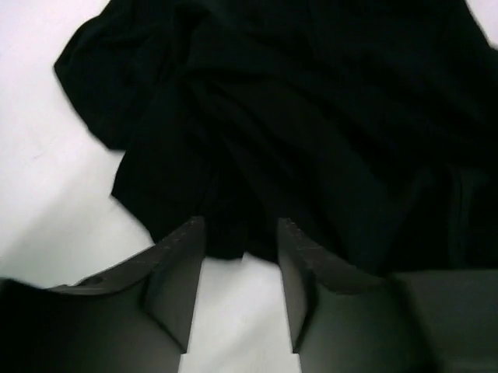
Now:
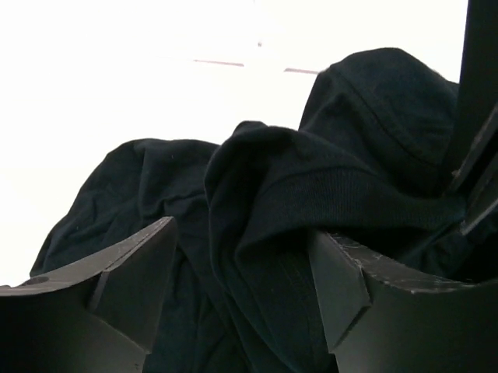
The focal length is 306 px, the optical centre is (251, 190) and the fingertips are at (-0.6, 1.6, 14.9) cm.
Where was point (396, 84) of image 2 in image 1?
out of view
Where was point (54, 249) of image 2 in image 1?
[82, 46]
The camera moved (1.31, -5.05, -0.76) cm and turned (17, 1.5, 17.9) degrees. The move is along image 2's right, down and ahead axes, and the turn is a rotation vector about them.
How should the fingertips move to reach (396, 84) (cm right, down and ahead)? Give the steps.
Same point in image 1: out of view, so can't triangulate
Estimated depth ≈ 14.1 cm
Right of the camera ≈ 6.8 cm
Down from the camera ≈ -5.0 cm
Offset = (right, down, depth) − fingertips = (6.8, -5.0, 14.1) − (-0.6, 1.6, 14.9) = (7.4, -6.6, -0.8) cm
Between the fingers? no
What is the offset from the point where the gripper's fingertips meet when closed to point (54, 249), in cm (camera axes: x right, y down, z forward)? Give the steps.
Same point in image 1: (82, 46)
Lens distortion: small
Without the rotation = (82, 46) rotated by (-17, -1.5, -17.9) degrees = (62, 198)
Parallax in y = 198 − 249 = -51 px
Pixels from centre = 198 − 190 = 8 px
Depth = (focal length × move down − pixels from centre × move ahead) ÷ parallax = (306 × (-5.05) − 8 × (-0.76)) ÷ (-51) = (-1545.3 − (-6.08)) ÷ (-51) = -1539.22 ÷ (-51) = 30.2 cm
Right of the camera ≈ -19.8 cm
Down from the camera ≈ 5.8 cm
Offset = (right, down, depth) − fingertips = (-19.8, 5.8, 30.2) − (-0.6, 1.6, 14.9) = (-19.2, 4.2, 15.3) cm
Between the fingers? no
